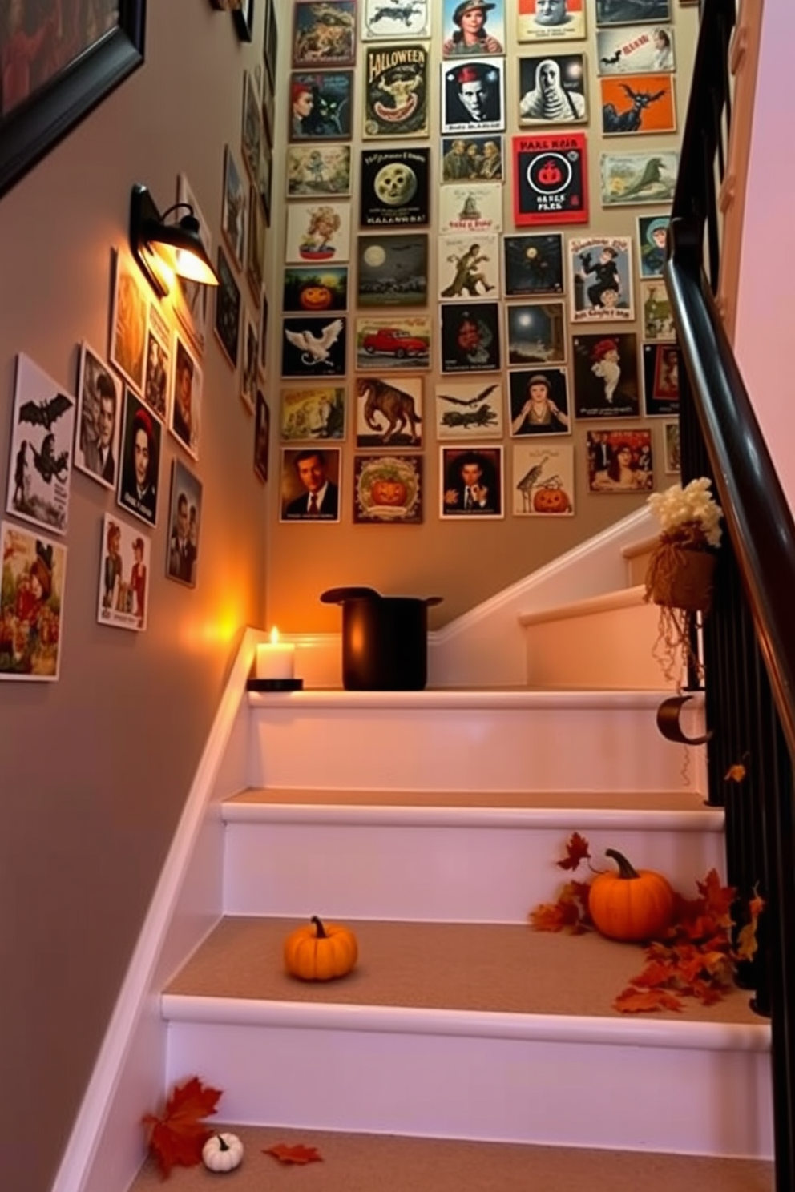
Measured from the camera, the small orange pumpkin located at (631, 901) is 5 ft away.
The camera's distance to the white stair nosing located at (466, 1021) comes out to 5 ft.
Of the point at (9, 483) and the point at (759, 241), the one nearer the lens is the point at (9, 483).
Judging by eye, the point at (769, 580) is 4 ft from the camera.
Going straight from the small orange pumpkin located at (631, 901) to the white stair nosing located at (466, 1021) covers 1 ft.
From the point at (769, 580) to the point at (6, 313) it is 3 ft.
